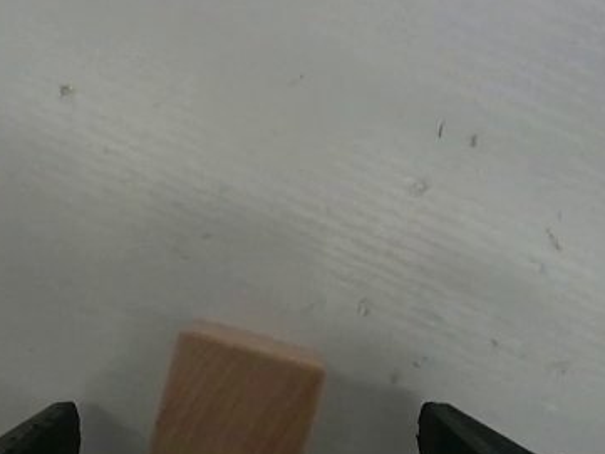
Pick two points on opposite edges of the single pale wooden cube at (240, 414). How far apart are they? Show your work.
Physical span: about 3.2 cm
Endpoints: (163, 393), (308, 433)
Apparent span = sqrt((308 - 163)^2 + (433 - 393)^2) = 150 px
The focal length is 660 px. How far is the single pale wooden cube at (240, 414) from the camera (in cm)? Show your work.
Distance = focal length * physical span / apparent span = 660 * 3.2 / 150 = 14.1 cm
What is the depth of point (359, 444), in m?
0.159
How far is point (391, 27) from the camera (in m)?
0.153
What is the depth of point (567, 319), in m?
0.156
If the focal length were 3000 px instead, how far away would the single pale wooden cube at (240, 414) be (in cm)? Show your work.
Distance = focal length * physical span / apparent span = 3000 * 3.2 / 150 = 64.0 cm
